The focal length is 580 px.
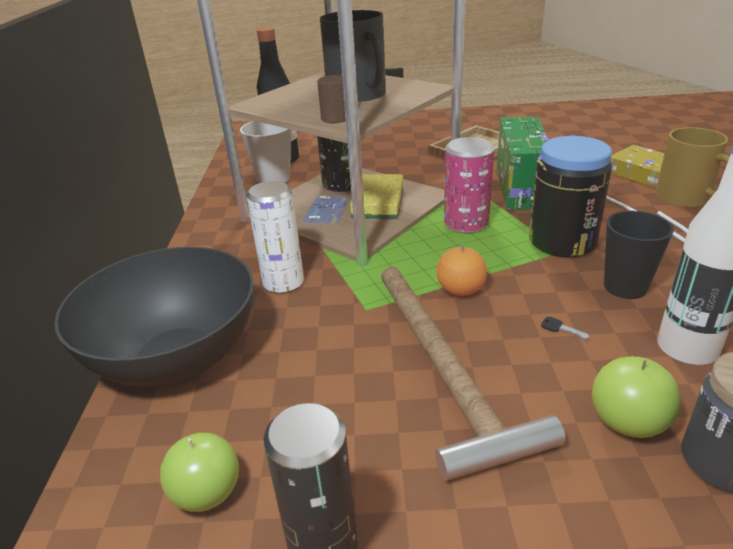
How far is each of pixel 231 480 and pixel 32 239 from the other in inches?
20.32

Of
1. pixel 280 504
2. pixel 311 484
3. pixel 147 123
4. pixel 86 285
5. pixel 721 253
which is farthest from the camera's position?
pixel 147 123

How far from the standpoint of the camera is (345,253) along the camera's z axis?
797mm

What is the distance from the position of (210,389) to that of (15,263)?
1.152 ft

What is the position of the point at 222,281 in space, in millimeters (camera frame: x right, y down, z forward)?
(-169, 8, 686)

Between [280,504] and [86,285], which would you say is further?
[86,285]

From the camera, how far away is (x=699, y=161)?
82.9 cm

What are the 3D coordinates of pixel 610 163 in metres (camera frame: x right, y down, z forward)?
(0.302, -0.138, 0.723)

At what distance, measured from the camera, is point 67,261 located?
2.879ft

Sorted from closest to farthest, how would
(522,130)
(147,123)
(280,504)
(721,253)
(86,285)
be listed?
(280,504) < (721,253) < (86,285) < (522,130) < (147,123)

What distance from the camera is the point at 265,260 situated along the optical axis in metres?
0.710

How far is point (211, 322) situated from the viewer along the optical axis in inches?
26.86

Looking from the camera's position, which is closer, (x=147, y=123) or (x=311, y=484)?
(x=311, y=484)

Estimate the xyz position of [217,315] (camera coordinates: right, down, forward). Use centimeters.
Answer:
(-17.4, 4.8, 68.2)

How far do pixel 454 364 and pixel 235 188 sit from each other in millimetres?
464

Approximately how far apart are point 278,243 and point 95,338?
0.224m

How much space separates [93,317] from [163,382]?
0.141m

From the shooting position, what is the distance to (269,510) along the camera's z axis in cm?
48.0

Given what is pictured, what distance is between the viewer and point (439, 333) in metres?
0.618

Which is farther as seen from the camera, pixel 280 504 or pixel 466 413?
pixel 466 413

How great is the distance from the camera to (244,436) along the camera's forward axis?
1.793 feet

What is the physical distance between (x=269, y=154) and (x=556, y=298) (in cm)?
52.8

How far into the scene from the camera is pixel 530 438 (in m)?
0.496
